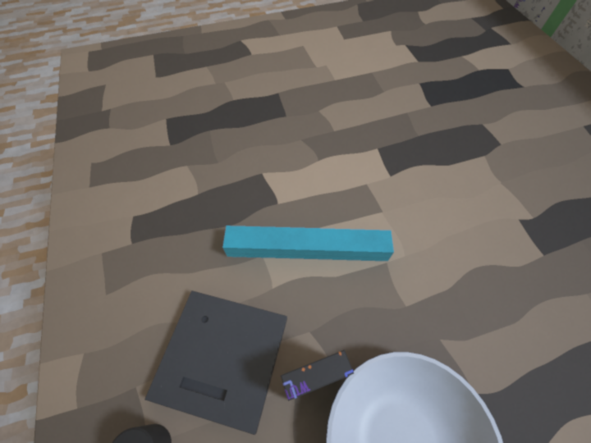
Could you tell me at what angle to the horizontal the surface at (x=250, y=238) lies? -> Approximately 0 degrees
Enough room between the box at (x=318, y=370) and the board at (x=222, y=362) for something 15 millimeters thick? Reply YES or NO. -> NO
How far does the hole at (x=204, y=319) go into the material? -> Approximately 3 millimeters
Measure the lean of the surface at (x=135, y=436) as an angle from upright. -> Approximately 90 degrees
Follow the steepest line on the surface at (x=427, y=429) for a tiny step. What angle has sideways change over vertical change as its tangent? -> Approximately 90 degrees
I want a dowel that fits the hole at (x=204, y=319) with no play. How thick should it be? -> Approximately 6 millimeters
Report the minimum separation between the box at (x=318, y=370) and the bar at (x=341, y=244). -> Approximately 94 millimeters
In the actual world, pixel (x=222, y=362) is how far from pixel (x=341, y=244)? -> Approximately 150 millimeters
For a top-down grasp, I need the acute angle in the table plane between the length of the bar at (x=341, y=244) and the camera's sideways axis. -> Approximately 2 degrees
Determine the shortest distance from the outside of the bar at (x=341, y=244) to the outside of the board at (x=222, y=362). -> Approximately 45 millimeters
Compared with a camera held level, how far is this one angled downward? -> Approximately 61 degrees
